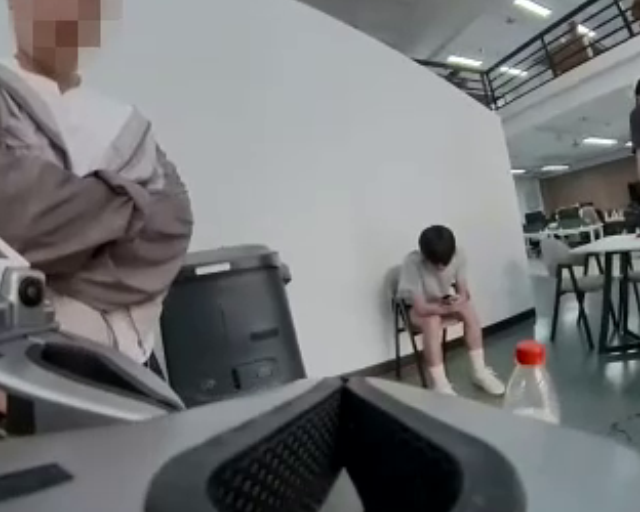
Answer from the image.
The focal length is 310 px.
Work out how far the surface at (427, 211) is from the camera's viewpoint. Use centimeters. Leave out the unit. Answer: 217.8
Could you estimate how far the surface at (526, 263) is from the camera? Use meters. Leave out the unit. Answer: 2.459
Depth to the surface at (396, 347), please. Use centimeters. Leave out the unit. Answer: 204.9
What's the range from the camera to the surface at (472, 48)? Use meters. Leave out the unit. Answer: 5.289
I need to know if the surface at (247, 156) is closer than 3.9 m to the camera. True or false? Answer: True
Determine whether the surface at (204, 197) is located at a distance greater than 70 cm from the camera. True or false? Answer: True
